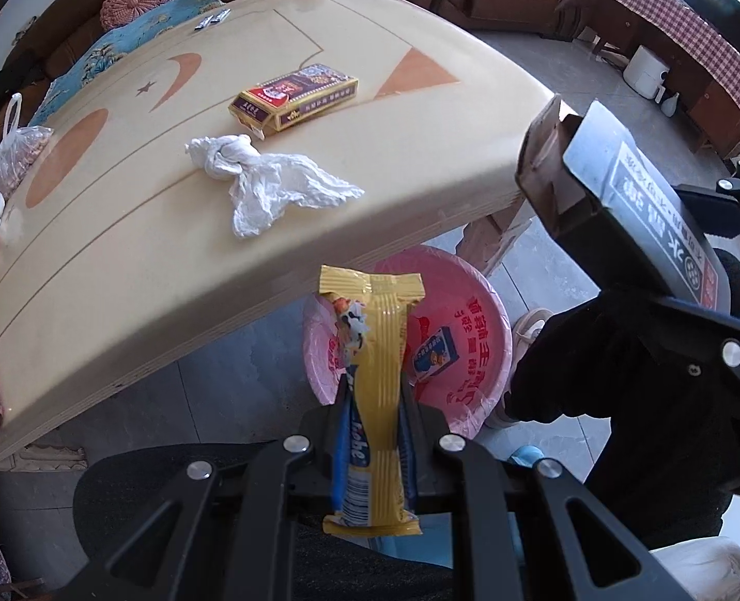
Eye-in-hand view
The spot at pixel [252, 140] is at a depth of 0.239 meters.
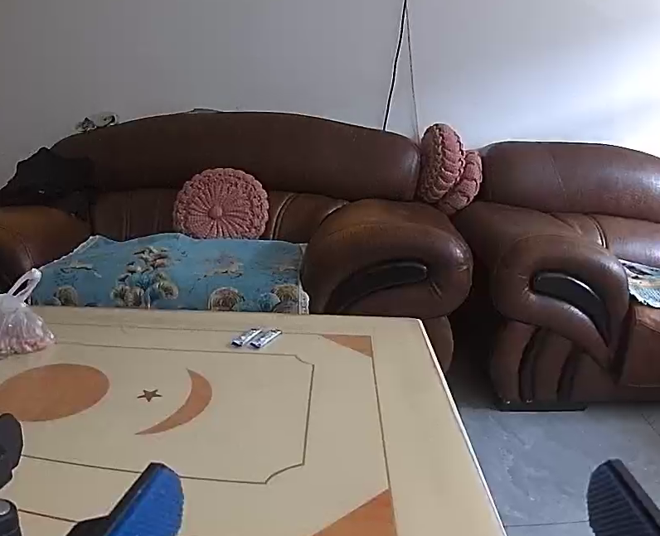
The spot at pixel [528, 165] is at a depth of 1.985 meters.
